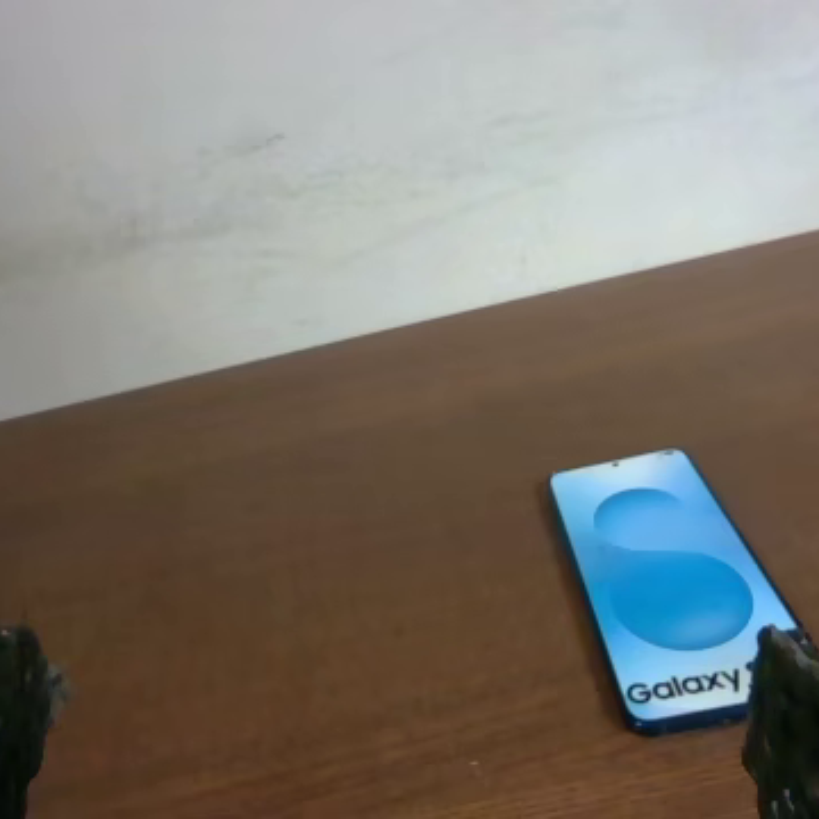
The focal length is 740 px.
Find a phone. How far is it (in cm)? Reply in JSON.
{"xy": [681, 592], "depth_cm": 31.1}
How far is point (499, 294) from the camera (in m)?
0.62
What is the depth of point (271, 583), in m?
0.38
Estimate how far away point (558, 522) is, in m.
0.38
